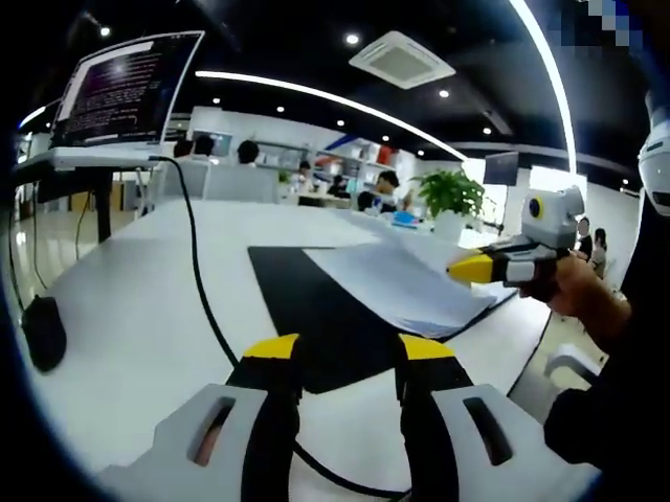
What's the 3D distance the surface at (377, 417) to the surface at (272, 72), in meters? Reply in plain English.
Answer:
About 4.26 metres, straight-line.
What's the camera depth reading for the surface at (272, 72), in meters? Reply in plain English.
Answer:
2.79 metres, roughly.
What depth does the camera see the surface at (402, 71) at, in meters? Reply in plain English.
Answer:
2.04 metres.
Say whether the surface at (377, 417) sits closer to the lens than the surface at (272, 87) does.
Answer:
Yes
Tell me whether the surface at (231, 111) is closer to the camera than the surface at (384, 91).
Answer:
No
Say how far the surface at (384, 91) is from the surface at (272, 87). Answer in meters. Reply in plain English.
Answer:
About 2.22 metres.
